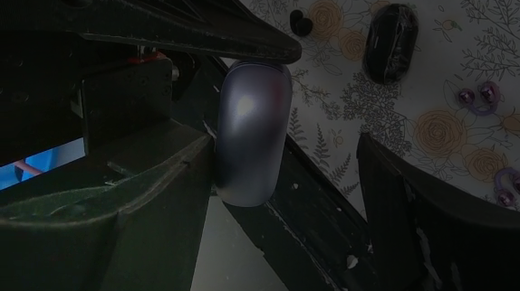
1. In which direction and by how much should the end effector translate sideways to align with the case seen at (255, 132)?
Left: 11 millimetres.
